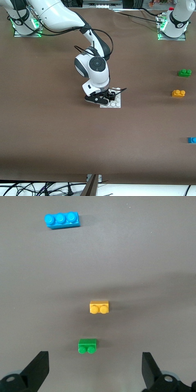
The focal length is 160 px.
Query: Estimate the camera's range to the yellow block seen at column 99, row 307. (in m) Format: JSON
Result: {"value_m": 0.516}
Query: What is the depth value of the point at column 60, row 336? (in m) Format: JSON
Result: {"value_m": 0.585}
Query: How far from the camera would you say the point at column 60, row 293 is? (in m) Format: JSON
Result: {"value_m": 0.548}
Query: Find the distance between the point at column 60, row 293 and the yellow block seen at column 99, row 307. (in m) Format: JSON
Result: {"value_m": 0.142}
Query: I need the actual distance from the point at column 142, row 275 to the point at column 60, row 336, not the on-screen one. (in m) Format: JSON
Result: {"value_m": 0.363}
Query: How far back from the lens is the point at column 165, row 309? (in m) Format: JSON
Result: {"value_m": 0.552}
